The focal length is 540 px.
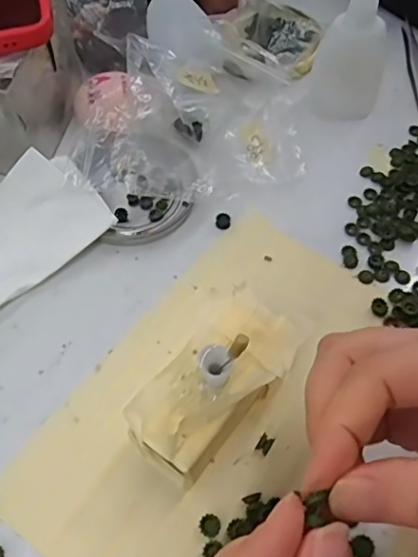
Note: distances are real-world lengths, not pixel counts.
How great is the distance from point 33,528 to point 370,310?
0.619ft

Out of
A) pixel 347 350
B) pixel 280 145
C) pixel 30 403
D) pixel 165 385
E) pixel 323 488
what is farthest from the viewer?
pixel 280 145

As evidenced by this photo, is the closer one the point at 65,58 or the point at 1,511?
the point at 1,511

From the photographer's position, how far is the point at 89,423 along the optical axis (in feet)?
0.85

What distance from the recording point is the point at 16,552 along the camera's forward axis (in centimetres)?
23.3

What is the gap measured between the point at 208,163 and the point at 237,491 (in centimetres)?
18.7

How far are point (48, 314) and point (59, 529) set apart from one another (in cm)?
10.4

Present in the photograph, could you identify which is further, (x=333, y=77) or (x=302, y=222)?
(x=333, y=77)

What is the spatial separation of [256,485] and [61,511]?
8.5 centimetres

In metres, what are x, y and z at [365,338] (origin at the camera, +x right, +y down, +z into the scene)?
(0.057, 0.022, 0.201)

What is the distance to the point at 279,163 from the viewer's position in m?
0.33

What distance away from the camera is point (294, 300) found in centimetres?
29.4

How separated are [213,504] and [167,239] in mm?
140

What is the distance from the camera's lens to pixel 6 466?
250 mm

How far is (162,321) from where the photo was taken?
28.6 centimetres

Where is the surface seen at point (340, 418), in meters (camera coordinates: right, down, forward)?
(0.041, 0.043, 0.172)

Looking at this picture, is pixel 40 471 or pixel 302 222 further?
pixel 302 222

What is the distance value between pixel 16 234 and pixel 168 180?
0.09 meters

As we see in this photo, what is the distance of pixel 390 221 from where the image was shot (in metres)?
0.31

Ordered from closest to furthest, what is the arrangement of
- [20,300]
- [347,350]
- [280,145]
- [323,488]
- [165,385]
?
[323,488]
[347,350]
[165,385]
[20,300]
[280,145]

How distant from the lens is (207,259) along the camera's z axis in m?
0.30

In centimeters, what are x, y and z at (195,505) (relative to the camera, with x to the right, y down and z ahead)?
(-0.6, 9.7, 24.0)

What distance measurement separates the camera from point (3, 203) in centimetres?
30.5
